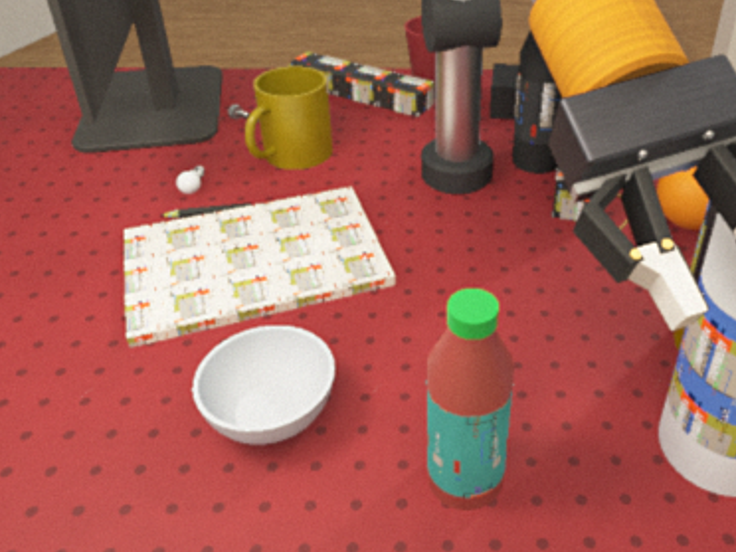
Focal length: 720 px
(1) Depth reading at the book at pixel <248, 264>, in mm?
Solution: 710 millimetres
(2) Next: depth of the mug at pixel <291, 117> minus depth of the spot at <317, 264>. I need it in mm.
Solution: 110 millimetres
(3) what is distance of the spot at <62, 0> to the camera
I need it in mm.
Solution: 633 millimetres
(4) Along the viewing direction, how far away is the spot at <610, 153>, in mm?
Solution: 313 millimetres
(5) depth of the spot at <493, 8> relative to the spot at <731, 270>, how much more
I need it in mm.
Solution: 276 millimetres
(6) How much distance separates the camera from the spot at <131, 305>, in mm?
Solution: 675 millimetres
